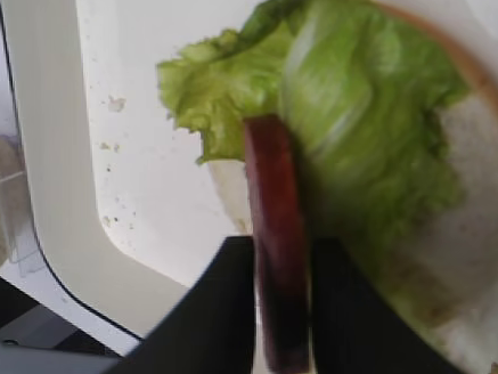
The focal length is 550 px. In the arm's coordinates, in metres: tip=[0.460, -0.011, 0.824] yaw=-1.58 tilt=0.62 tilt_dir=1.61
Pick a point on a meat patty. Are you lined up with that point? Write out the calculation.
Meat patty: pixel (278, 236)
Going straight down, the gripper lands at: (384, 189)
Gap right in the picture ≈ 0.005 m, after correcting for the viewing angle (in raw pixels, the point is left of the landing spot)
Gap up in the picture ≈ 0.019 m, after correcting for the viewing angle (in raw pixels, the point is below the landing spot)
Picture right, in the arm's axes = (cos(yaw), sin(yaw)) = (cos(-1.58), sin(-1.58)) = (-0.009, -1.000)
Picture up, in the arm's axes = (-sin(yaw), cos(yaw)) = (1.000, -0.009)
Move = gap right × picture right + gap up × picture up = 0.005 × (-0.009, -1.000) + 0.019 × (1.000, -0.009) = (0.019, -0.005) m
Target = tip + move = (0.460, -0.011) + (0.019, -0.005) = (0.479, -0.016) m
Length of the move = √(0.019² + (-0.005)²) = 0.01965 m
Lined up (within 0.02 m)? 0.01965 < 0.02, so yes
